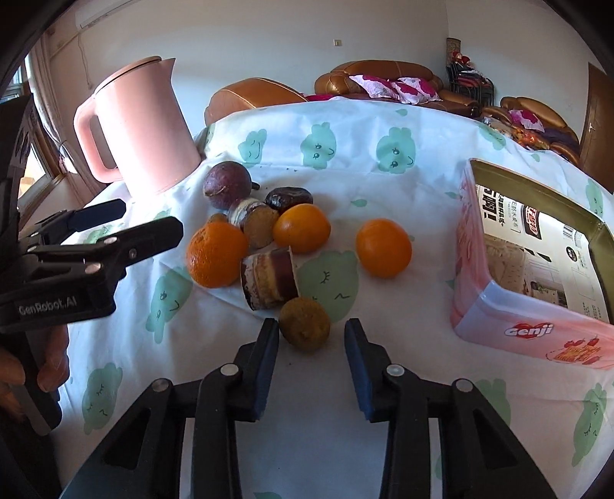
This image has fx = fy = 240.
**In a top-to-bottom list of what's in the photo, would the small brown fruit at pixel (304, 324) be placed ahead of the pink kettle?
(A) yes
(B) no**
B

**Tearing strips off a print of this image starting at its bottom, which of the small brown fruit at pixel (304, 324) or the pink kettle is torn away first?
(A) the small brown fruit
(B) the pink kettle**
A

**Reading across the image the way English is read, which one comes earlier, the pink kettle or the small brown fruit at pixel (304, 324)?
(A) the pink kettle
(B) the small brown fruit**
A

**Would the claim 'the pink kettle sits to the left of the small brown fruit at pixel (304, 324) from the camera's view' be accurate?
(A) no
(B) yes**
B

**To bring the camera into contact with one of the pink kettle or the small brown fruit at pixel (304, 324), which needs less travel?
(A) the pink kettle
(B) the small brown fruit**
B

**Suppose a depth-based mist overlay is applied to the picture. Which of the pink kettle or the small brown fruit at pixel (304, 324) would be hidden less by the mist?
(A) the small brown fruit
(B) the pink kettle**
A

